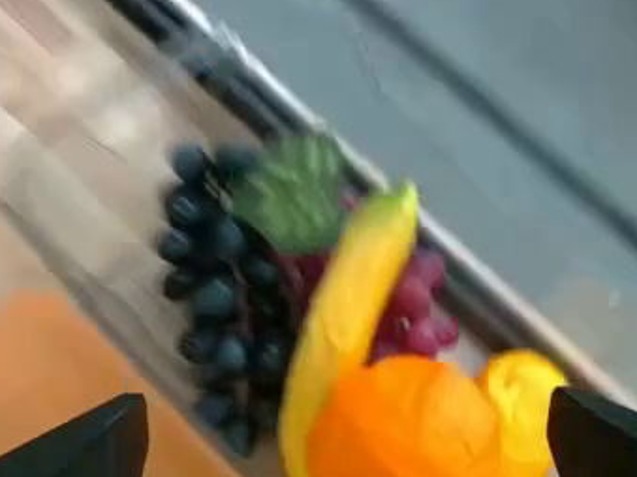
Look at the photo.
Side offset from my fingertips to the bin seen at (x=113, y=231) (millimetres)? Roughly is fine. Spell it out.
left one hundred eleven millimetres
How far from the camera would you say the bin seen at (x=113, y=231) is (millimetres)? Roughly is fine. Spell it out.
three hundred nineteen millimetres
